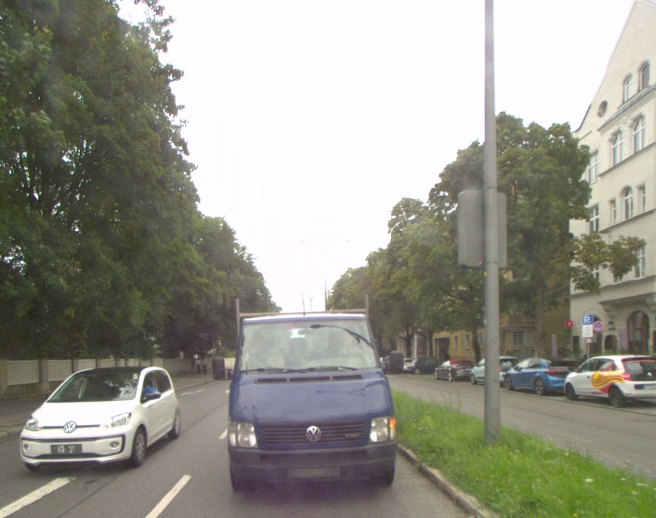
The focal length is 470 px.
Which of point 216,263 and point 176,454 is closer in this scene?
point 176,454

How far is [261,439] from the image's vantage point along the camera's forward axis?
4418 millimetres

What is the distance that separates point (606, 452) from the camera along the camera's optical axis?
804 cm

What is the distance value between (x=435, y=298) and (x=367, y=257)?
49.5ft

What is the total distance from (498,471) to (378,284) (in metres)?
39.1

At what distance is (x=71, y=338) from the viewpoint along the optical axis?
22658 millimetres

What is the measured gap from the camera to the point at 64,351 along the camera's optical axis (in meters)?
20.2

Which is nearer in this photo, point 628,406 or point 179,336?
point 628,406

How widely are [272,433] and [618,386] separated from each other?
13.6 metres

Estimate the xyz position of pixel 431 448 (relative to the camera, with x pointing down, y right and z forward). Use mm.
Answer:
(2543, 1377, 6087)

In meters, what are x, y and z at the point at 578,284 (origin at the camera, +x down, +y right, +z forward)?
(1.54, 13.06, 26.25)

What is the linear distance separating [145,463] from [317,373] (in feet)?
10.2

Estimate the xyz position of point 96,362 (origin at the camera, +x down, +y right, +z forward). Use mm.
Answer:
(5383, -12312, 23483)

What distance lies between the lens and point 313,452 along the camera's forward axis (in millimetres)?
4432

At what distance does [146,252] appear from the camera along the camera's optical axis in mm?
19918

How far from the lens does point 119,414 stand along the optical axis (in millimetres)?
6345

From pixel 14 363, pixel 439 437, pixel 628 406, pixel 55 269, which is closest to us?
pixel 439 437

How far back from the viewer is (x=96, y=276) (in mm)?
13967

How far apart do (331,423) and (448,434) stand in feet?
10.7

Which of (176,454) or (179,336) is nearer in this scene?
(176,454)

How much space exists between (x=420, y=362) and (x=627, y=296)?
54.2 ft

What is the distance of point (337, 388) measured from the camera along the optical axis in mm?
5137

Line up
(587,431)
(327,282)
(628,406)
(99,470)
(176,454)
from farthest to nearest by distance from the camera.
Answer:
(327,282) → (628,406) → (587,431) → (176,454) → (99,470)
